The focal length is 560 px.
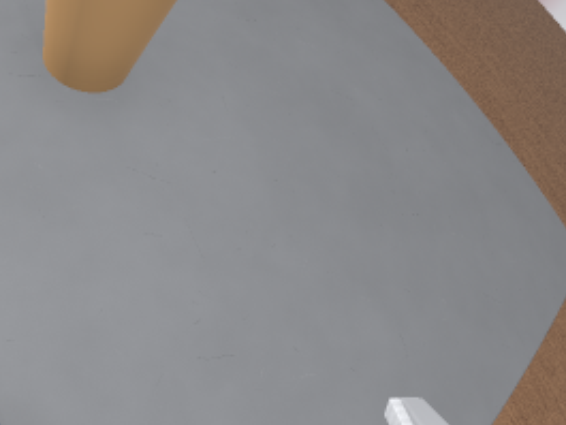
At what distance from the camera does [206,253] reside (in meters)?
0.298

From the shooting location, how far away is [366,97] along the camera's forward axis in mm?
453

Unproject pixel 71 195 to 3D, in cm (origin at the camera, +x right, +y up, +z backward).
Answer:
(-10.8, 0.9, -27.3)

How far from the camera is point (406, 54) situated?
0.531 m

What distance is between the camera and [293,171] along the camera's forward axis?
364mm

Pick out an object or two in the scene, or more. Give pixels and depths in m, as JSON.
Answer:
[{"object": "cup", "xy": [105, 5], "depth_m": 0.250}]

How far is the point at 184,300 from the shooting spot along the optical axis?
0.910 ft

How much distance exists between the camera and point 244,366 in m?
0.276

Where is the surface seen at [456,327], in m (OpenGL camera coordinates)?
(0.122, -0.077, -0.372)

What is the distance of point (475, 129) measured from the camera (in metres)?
0.525

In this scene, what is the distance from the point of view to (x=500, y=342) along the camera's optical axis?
391 mm
